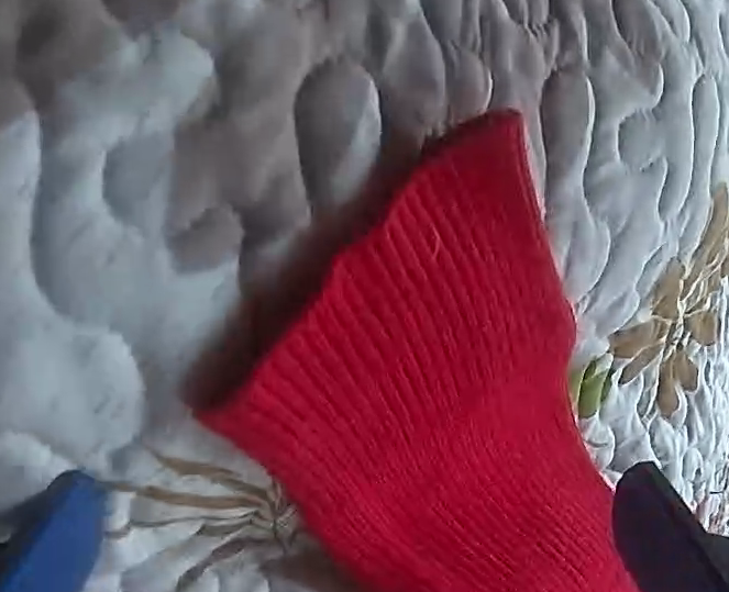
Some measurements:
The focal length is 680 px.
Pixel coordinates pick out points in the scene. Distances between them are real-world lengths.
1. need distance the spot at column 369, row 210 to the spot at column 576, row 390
approx. 133 mm
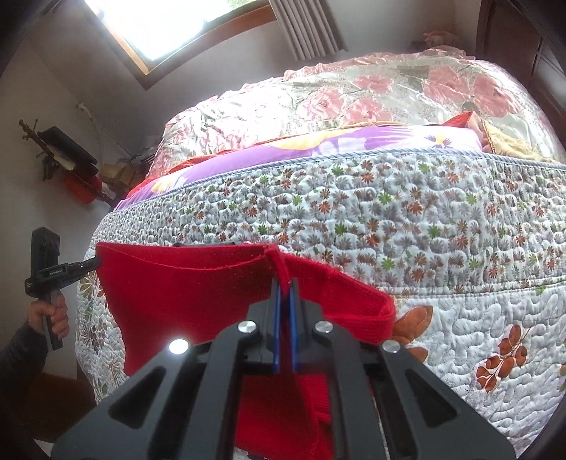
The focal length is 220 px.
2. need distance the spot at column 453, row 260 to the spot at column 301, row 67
approx. 1677 mm
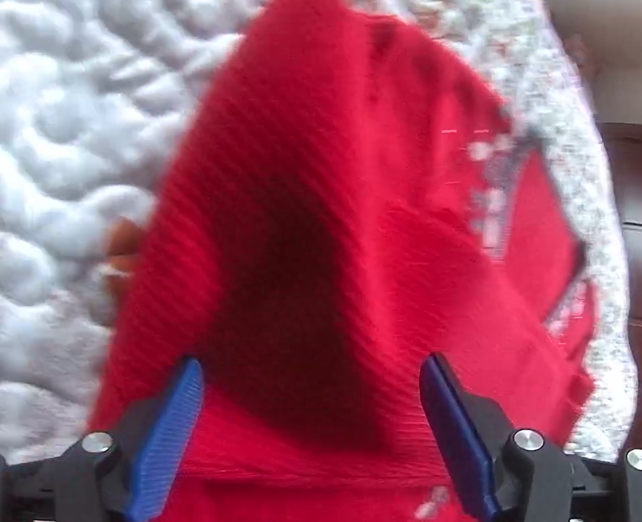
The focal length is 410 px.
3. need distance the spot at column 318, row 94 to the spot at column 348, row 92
approx. 11 mm
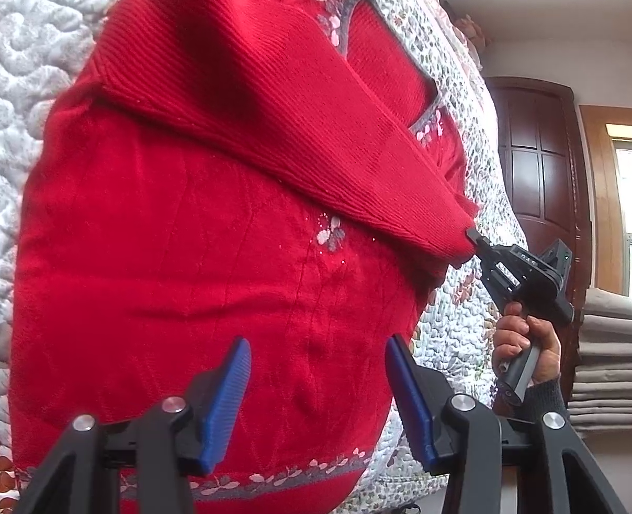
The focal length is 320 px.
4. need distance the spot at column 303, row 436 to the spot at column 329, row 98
approx. 301 mm
